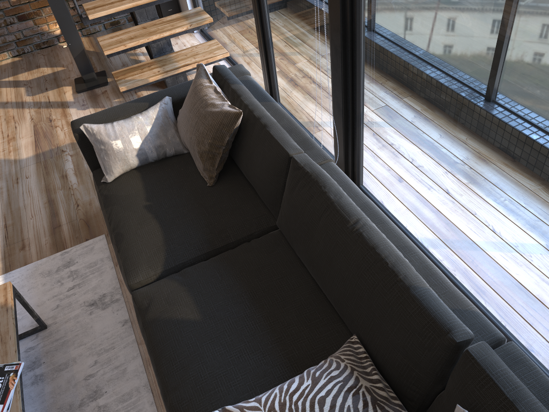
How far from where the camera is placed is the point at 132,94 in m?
3.80

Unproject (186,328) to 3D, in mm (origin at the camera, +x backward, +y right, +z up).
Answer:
(-1729, -319, -417)

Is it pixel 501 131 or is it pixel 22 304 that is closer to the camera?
pixel 501 131

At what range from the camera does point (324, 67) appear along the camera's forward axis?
2.50m

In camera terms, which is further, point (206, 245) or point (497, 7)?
point (206, 245)

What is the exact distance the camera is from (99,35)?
475 centimetres

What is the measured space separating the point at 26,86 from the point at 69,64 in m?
0.44

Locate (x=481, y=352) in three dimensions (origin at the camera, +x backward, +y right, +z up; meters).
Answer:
(-1.19, 0.52, -0.35)

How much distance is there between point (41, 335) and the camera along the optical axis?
2240mm

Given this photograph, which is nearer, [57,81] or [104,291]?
[104,291]

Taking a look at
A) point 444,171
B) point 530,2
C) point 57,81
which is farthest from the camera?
point 57,81

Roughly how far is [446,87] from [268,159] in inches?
29.5

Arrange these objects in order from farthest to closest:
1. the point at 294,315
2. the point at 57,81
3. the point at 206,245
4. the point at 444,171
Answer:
the point at 57,81 > the point at 206,245 > the point at 444,171 > the point at 294,315

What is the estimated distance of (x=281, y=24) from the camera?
2783mm

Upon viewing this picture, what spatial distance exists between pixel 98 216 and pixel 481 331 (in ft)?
7.19

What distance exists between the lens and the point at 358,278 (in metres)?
1.53

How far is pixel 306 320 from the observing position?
1.70 metres

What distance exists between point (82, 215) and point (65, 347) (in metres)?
0.90

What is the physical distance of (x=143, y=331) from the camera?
5.91 feet

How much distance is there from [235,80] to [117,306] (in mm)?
1249

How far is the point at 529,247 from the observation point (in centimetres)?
161

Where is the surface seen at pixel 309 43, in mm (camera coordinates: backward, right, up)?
(-2544, 188, 907)

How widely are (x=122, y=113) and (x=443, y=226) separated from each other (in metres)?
1.67
